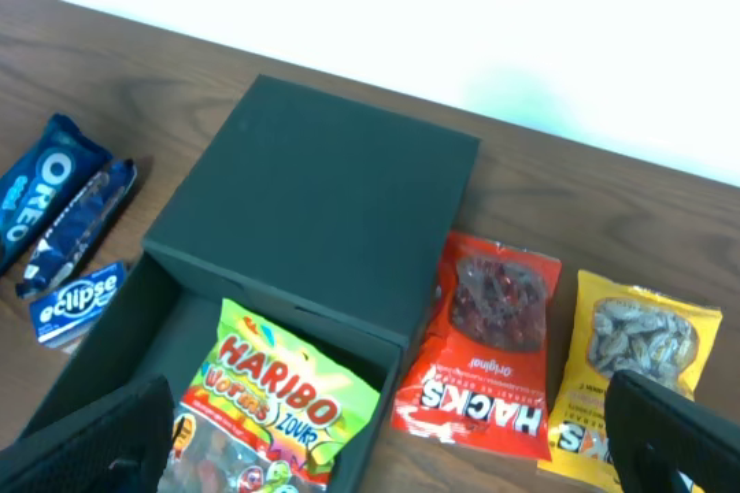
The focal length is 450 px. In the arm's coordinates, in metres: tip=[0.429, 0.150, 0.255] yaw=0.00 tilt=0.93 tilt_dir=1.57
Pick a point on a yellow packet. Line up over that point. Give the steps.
Yellow packet: at (643, 333)
Where the gripper would land: (380, 462)
Gap right in the image ≈ 0.204 m
Gap up in the image ≈ 0.091 m
Image right, in the arm's axes = (cos(yaw), sin(yaw)) = (cos(0.00), sin(0.00)) = (1.000, 0.000)
Image up, in the arm's axes = (-sin(yaw), cos(yaw)) = (0.000, 1.000)
Move = gap right * image right + gap up * image up = 0.204 * (1.000, 0.000) + 0.091 * (0.000, 1.000) = (0.204, 0.091) m
New position = tip + move = (0.429, 0.150) + (0.204, 0.091) = (0.633, 0.241) m
Distance to move = sqrt(0.204^2 + 0.091^2) = 0.223 m
Lined up before moving (within 0.02 m)? 0.223 >= 0.02, so no
